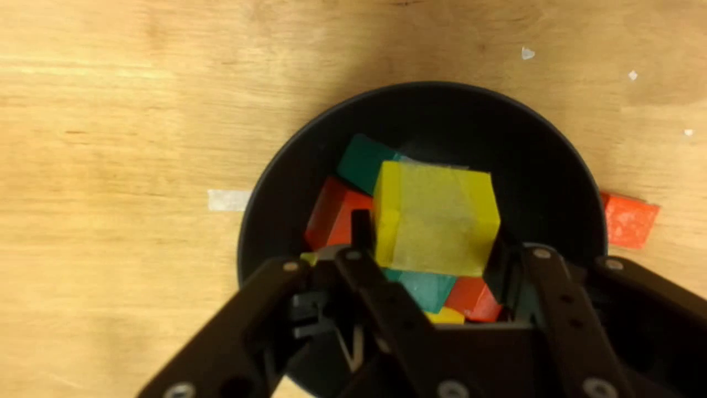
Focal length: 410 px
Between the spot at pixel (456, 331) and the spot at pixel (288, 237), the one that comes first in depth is the spot at pixel (456, 331).
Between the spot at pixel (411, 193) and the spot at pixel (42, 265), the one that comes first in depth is the spot at pixel (411, 193).
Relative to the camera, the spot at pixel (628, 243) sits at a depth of 23.9cm.
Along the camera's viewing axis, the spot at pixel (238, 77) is 22.4cm out.
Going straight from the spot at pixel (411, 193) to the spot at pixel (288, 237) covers 9.7cm.
